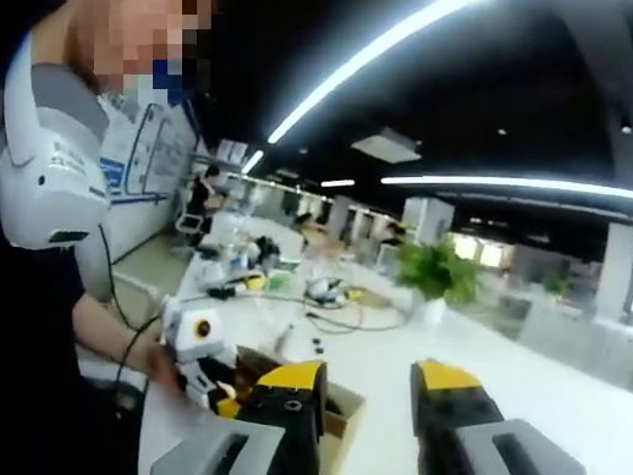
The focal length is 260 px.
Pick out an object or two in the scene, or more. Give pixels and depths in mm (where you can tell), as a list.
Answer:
- potted plant (438, 271): 822 mm
- brown box (342, 415): 166 mm
- person (39, 308)

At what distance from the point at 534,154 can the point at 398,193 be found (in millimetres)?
3437

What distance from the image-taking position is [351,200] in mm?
5837

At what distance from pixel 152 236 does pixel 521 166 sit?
21.062 feet

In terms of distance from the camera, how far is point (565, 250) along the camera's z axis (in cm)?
345.7

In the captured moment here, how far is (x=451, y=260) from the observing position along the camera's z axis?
0.814 meters

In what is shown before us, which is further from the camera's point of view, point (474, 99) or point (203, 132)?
point (203, 132)

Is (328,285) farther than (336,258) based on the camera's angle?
No

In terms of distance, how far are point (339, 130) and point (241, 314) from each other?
14.265 feet

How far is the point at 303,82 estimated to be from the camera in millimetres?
3120

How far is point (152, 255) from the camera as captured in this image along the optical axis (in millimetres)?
3462

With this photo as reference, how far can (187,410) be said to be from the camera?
26.9 centimetres

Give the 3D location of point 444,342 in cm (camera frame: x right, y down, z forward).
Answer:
(41.7, 35.6, 74.0)

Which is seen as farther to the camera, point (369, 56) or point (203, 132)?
point (203, 132)

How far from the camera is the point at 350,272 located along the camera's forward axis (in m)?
1.594

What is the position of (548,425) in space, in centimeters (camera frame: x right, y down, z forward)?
(45.3, 39.8, 25.7)

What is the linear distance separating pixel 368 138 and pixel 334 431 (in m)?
4.299

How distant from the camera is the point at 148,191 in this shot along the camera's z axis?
3.502m
